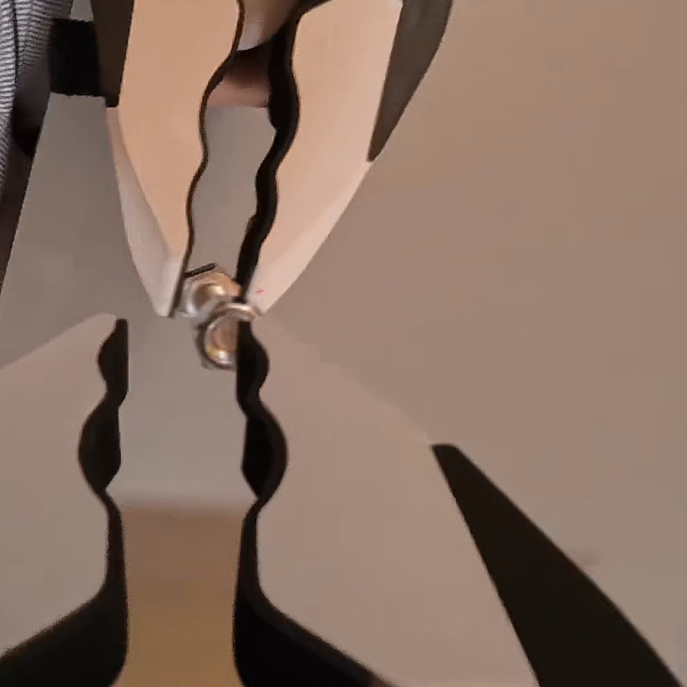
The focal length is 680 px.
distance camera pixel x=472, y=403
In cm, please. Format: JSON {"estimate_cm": 38.2}
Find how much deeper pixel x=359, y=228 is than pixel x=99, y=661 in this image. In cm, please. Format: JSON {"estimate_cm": 27.1}
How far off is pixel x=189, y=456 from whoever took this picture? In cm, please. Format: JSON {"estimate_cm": 33.7}
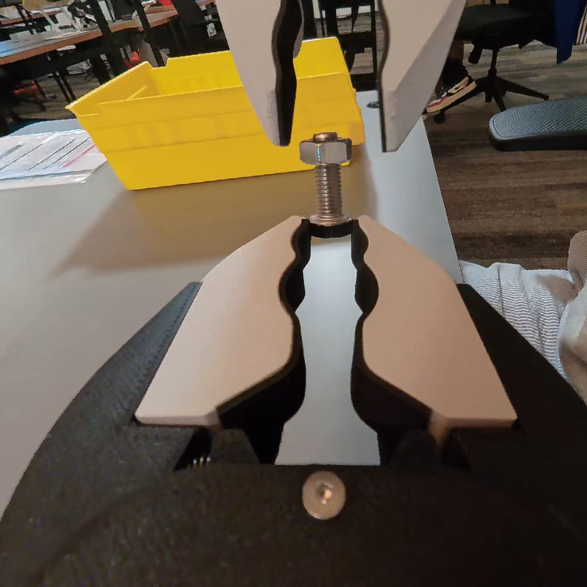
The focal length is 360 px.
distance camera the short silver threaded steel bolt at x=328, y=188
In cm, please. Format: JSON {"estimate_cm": 12.2}
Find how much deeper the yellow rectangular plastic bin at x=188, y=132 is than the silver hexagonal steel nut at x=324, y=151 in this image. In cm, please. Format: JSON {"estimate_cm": 25.8}
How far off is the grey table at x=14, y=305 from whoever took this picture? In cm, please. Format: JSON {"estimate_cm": 32.6}
